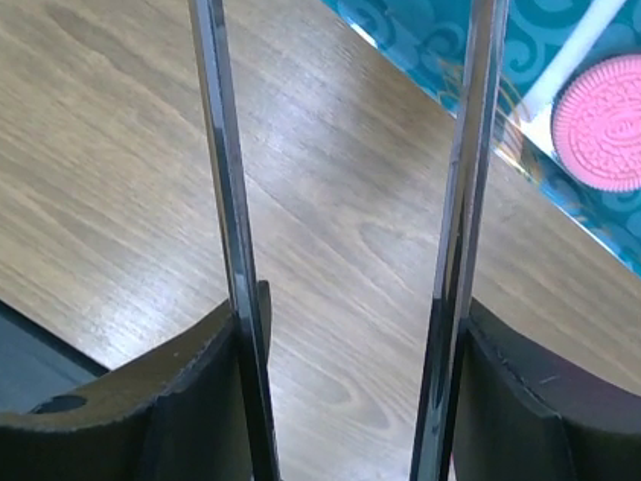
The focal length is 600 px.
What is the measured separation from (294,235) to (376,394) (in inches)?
3.43

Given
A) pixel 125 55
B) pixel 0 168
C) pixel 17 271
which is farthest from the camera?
pixel 17 271

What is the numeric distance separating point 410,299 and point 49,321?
167mm

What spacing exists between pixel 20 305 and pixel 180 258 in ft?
0.29

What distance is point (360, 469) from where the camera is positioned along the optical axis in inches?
11.59

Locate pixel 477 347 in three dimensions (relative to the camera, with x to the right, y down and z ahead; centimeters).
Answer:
(2.6, 1.8, 9.6)

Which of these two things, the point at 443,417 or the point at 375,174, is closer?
the point at 443,417

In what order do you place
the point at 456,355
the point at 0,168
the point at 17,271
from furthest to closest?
the point at 17,271 → the point at 0,168 → the point at 456,355

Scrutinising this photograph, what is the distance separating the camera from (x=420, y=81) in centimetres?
17.9

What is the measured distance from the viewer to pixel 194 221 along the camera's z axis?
24.0 cm

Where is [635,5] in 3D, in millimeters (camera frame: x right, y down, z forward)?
(93, -70, 170)

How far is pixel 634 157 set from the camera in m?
0.19

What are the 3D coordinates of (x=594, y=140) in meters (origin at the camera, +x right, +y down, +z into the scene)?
(0.088, -0.032, 0.186)

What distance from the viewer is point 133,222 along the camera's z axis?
0.24m

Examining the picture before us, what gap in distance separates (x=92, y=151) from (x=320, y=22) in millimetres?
102

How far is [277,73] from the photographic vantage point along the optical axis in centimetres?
20.5

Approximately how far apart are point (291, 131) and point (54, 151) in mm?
96

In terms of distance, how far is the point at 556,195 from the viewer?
0.623ft

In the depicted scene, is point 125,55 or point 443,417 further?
point 125,55

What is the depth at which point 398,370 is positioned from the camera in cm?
25.9

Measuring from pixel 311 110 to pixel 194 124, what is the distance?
0.04 metres

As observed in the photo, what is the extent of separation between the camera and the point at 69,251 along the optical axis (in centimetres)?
25.8

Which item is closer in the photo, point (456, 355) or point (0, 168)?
point (456, 355)
